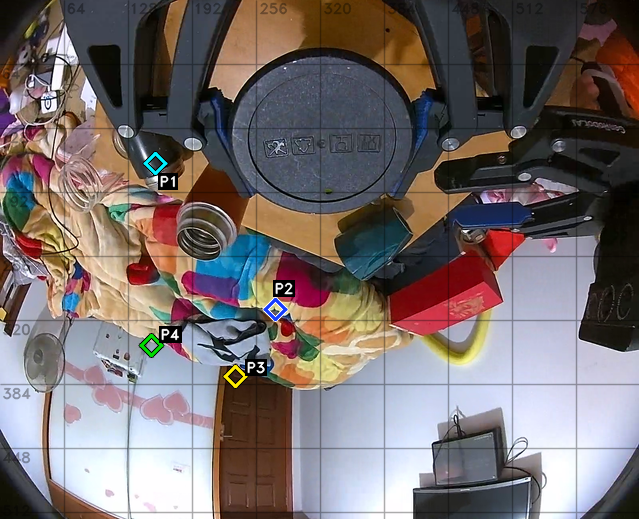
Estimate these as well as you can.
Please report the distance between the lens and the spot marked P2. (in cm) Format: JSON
{"result_cm": 59}
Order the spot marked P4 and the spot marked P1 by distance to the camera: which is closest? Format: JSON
{"result": "spot marked P1"}
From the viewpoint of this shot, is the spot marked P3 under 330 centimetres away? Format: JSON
{"result": true}
